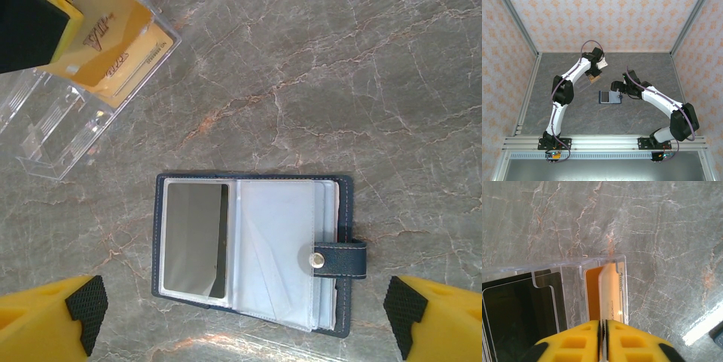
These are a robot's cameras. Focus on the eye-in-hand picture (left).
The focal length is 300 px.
Input: Give the end-effector-frame move to the orange credit card at (124,41), all three parts.
1. left 9.9 centimeters, down 6.8 centimeters and forward 19.7 centimeters
2. right 9.9 centimeters, up 6.8 centimeters and forward 19.7 centimeters
3. left 9.9 centimeters, up 6.8 centimeters and forward 19.7 centimeters
4. right 9.9 centimeters, down 6.8 centimeters and forward 19.7 centimeters
Output: 3
Input: Along the approach direction, how far must the gripper still advance to reach the card holder at (252,252)?
1. 5.8 centimeters
2. 2.1 centimeters
3. 3.5 centimeters
4. 9.8 centimeters
Output: 4
Input: Where is the card holder at (252,252) left-right relative to the gripper fingers, and how far?
Output: right 0.6 centimeters
